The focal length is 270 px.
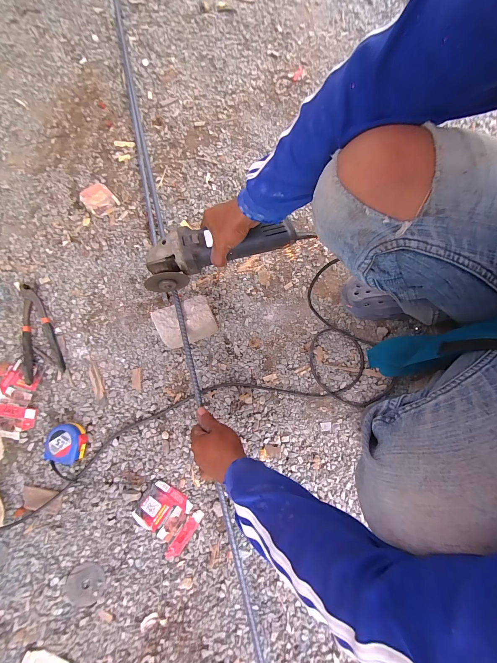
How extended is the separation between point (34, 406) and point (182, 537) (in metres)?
0.386

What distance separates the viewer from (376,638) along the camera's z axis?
0.166 metres

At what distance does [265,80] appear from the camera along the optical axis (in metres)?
0.731

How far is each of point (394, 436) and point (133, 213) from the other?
694mm

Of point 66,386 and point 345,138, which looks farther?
point 66,386

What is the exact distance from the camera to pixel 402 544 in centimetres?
20.1

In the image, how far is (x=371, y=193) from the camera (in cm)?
23.2

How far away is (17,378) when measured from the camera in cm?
56.2

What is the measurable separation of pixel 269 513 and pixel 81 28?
1233 millimetres

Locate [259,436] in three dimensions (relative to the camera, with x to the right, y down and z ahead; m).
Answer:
(0.021, 0.206, 0.534)

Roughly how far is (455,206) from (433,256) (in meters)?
0.043

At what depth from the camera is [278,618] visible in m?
0.466

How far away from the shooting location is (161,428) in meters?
0.545

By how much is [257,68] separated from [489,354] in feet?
2.937

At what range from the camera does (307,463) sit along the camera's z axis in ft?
1.719

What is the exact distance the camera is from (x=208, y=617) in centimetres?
47.1

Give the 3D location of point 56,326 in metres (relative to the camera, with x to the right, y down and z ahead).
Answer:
(-0.414, -0.011, 0.588)

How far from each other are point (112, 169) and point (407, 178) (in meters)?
0.709

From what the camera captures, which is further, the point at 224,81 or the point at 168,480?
the point at 224,81

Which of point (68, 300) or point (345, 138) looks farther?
point (68, 300)

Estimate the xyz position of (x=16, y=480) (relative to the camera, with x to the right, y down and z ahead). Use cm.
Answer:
(-44.6, 28.7, 52.4)

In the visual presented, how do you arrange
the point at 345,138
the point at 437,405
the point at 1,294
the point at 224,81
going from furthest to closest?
the point at 224,81, the point at 1,294, the point at 345,138, the point at 437,405

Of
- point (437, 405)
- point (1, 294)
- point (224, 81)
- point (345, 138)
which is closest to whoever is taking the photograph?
point (437, 405)
